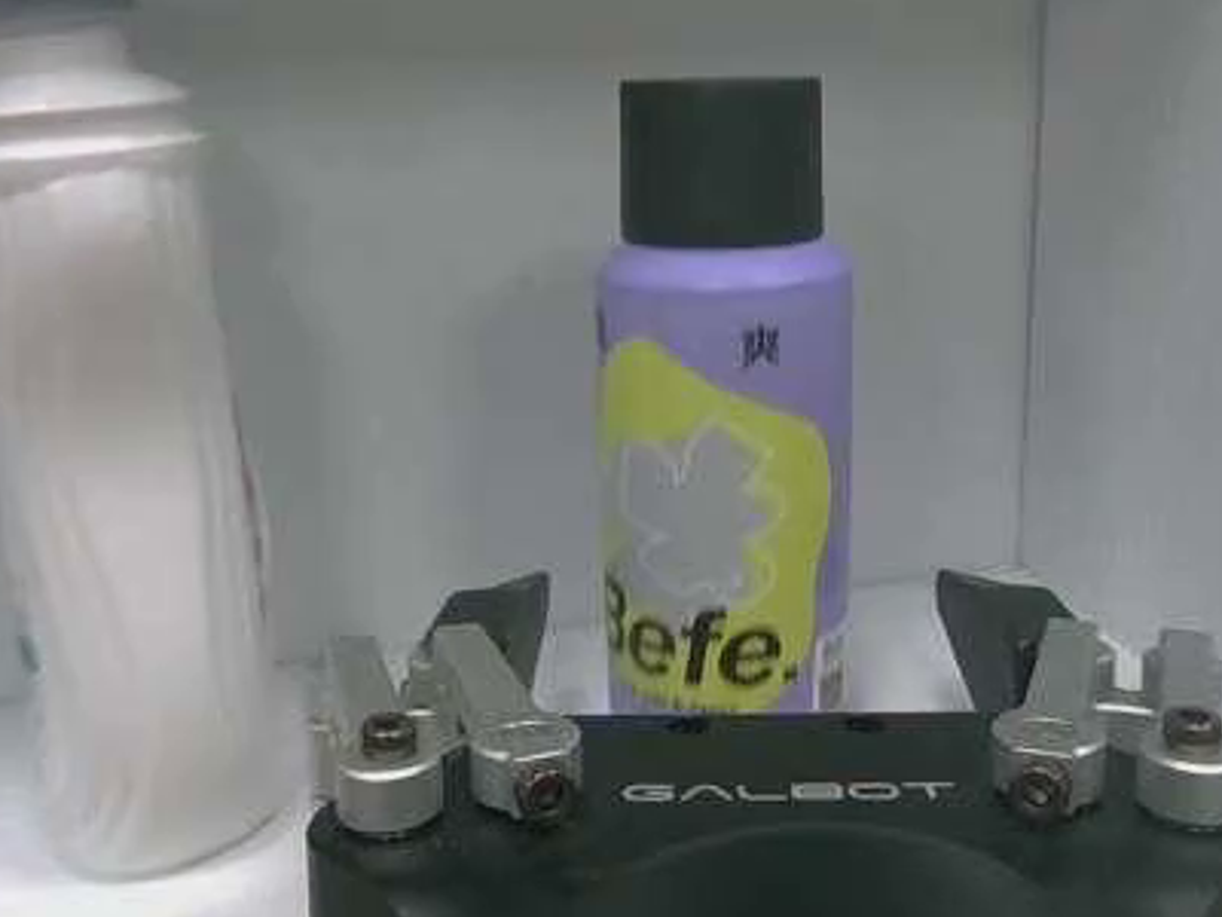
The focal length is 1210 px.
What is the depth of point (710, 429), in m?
0.196
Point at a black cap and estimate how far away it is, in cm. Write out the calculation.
Pixel: (719, 151)
Opposite edges: (621, 163), (820, 163)
Size in pixels = 820 − 621 = 199 px
True size ≈ 3.3 cm
Distance = focal length × true size ÷ size in pixels = 1210 × 3.3 ÷ 199 = 20.1 cm
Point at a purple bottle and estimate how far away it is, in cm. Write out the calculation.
Pixel: (725, 288)
Opposite edges: (603, 395), (850, 395)
Size in pixels = 850 − 603 = 247 px
True size ≈ 4.2 cm
Distance = focal length × true size ÷ size in pixels = 1210 × 4.2 ÷ 247 = 20.6 cm
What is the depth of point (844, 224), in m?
0.273
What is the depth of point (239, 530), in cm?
19.1
